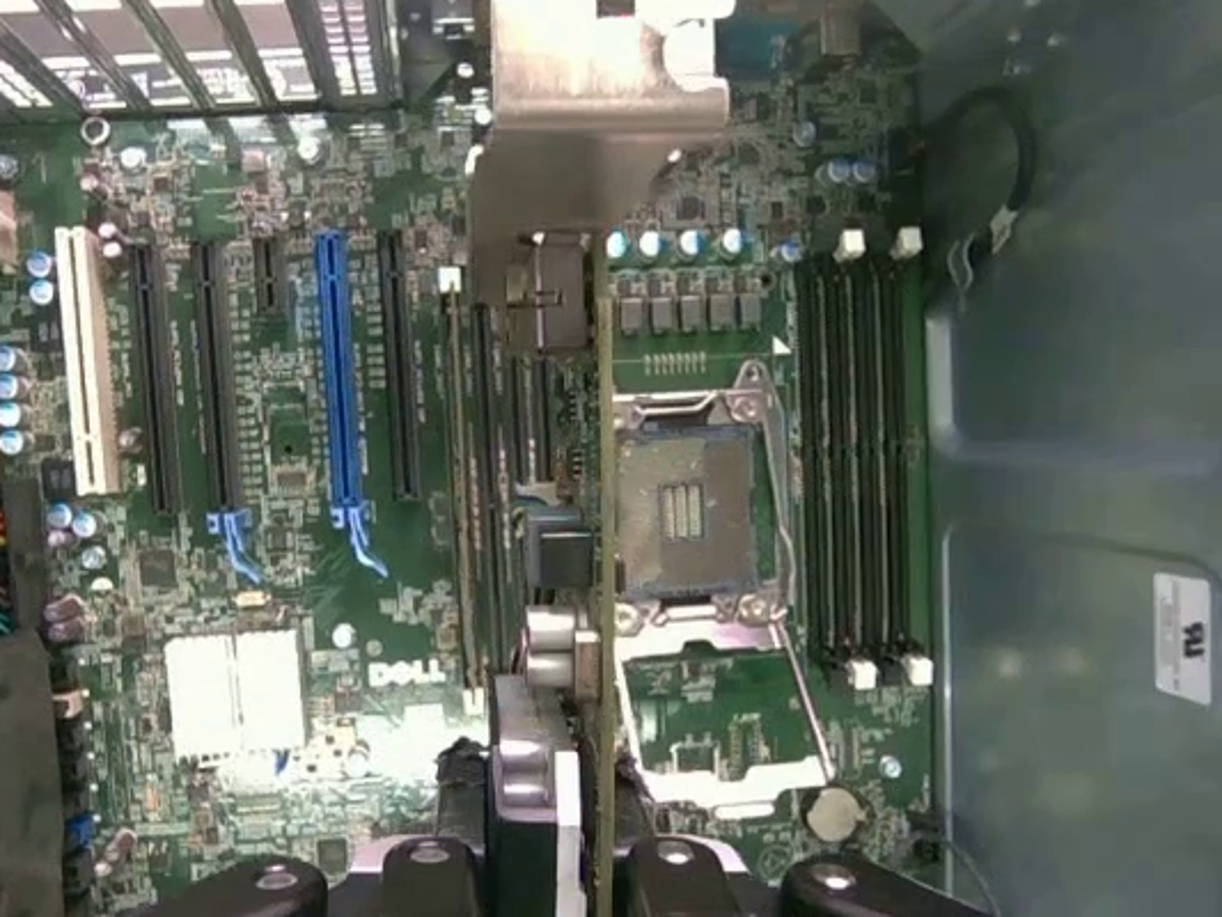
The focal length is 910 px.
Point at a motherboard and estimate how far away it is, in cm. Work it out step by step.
Pixel: (255, 390)
Opposite edges: (48, 511), (922, 436)
Size in pixels = sqrt((922 - 48)^2 + (511 - 436)^2) = 877 px
Real size: about 30.3 cm
Depth = focal length * real size / size in pixels = 910 * 30.3 / 877 = 31.4 cm
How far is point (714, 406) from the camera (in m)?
0.314
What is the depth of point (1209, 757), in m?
0.207
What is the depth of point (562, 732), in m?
0.130
